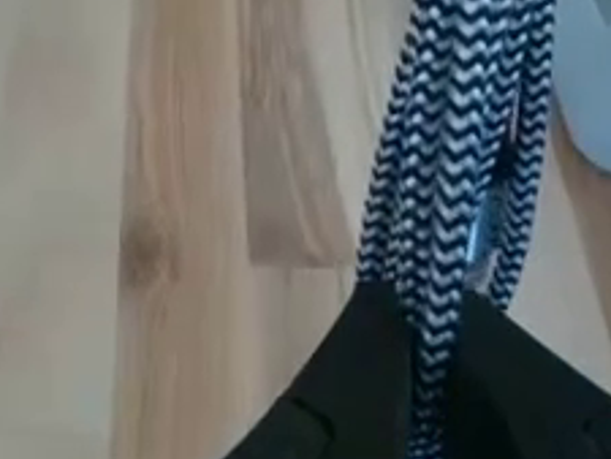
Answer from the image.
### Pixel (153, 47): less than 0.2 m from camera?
no

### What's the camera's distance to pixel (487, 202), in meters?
0.101 m

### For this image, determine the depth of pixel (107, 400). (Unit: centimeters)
27.2 cm

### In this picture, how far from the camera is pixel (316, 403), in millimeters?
75 mm

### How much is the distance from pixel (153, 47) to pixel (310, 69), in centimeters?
6.4 cm

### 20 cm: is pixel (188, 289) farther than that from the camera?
yes

